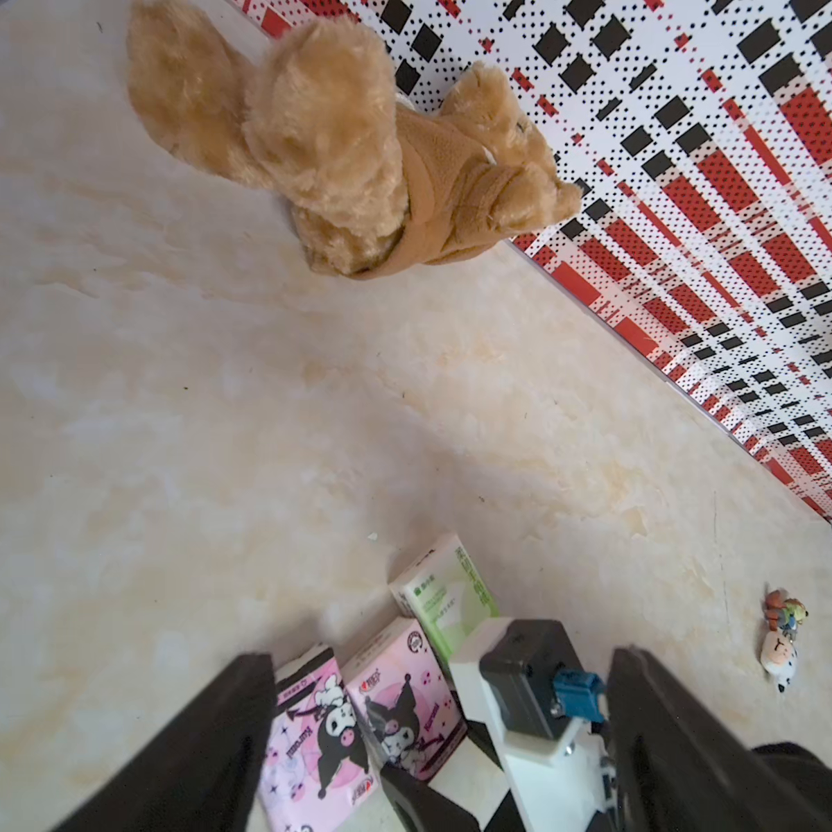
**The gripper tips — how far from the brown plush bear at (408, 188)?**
roughly 25.4 cm

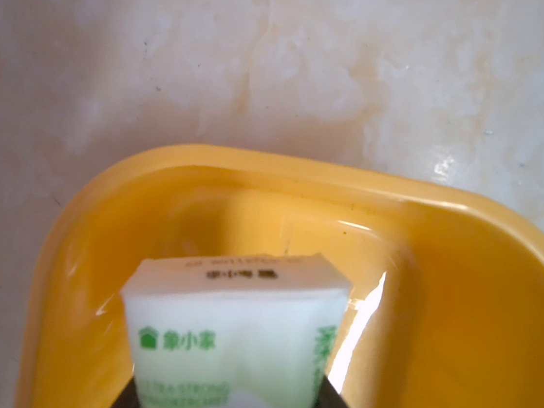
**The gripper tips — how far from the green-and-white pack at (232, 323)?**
roughly 4.3 cm

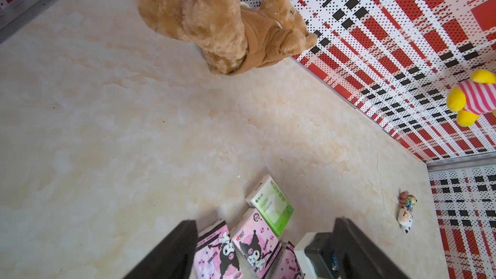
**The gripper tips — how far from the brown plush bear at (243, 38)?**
roughly 24.7 cm

